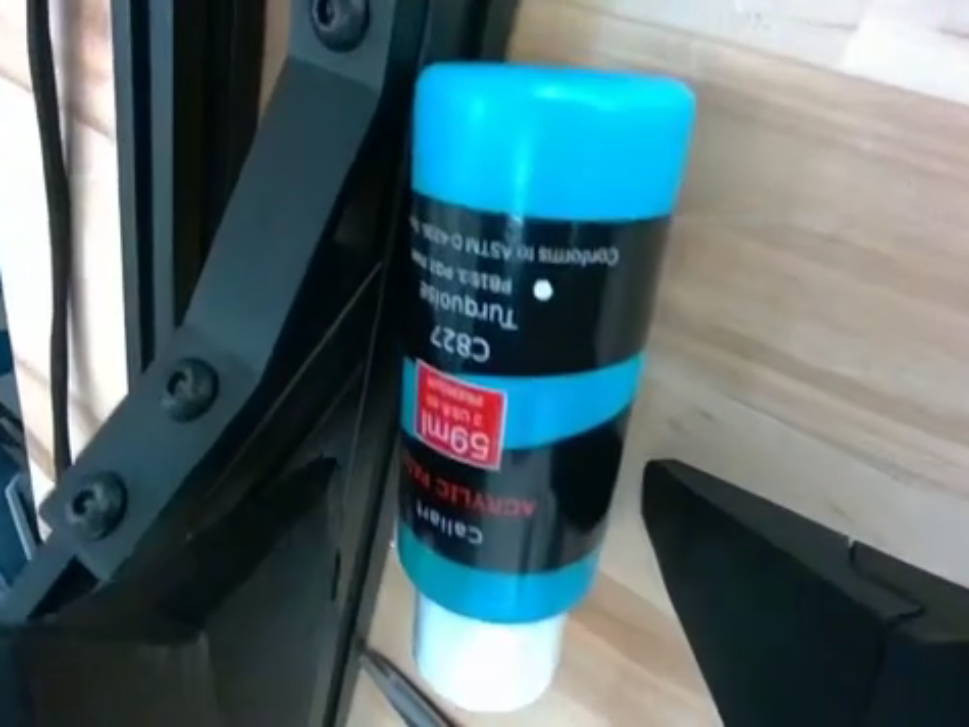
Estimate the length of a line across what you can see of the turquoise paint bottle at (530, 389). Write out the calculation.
Real size ≈ 3.3 cm
Endpoints: (403, 379), (633, 398)
Size in the image = sqrt((633 - 403)^2 + (398 - 379)^2) = 231 px
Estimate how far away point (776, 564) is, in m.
0.073
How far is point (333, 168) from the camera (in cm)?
9.1
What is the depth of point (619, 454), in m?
0.100
